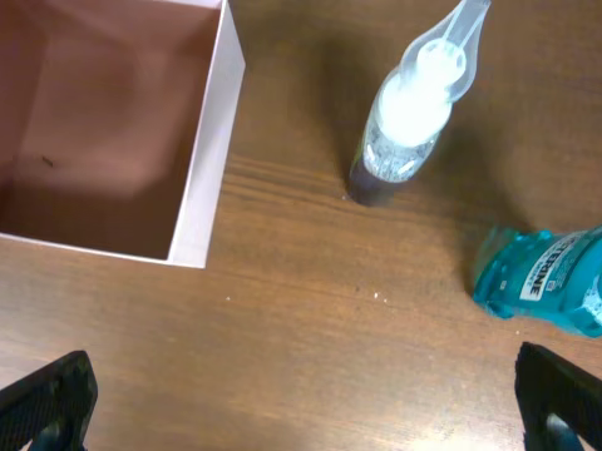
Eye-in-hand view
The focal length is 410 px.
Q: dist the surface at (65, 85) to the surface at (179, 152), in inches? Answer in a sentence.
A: Measured in 3D, the distance from the surface at (65, 85) to the surface at (179, 152) is 5.1 inches.
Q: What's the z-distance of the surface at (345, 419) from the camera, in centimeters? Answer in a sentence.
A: Seen from the camera, the surface at (345, 419) lies at a depth of 33.3 centimeters.
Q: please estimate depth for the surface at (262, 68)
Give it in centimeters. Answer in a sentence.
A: The camera sees the surface at (262, 68) at a depth of 37.3 centimeters.
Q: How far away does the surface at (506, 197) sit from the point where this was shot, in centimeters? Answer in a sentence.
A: The surface at (506, 197) lies at roughly 35.5 centimeters from the camera.
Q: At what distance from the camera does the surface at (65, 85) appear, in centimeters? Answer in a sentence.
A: In camera coordinates, the surface at (65, 85) has a depth of 37.3 centimeters.
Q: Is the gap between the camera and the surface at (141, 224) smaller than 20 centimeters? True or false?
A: False.
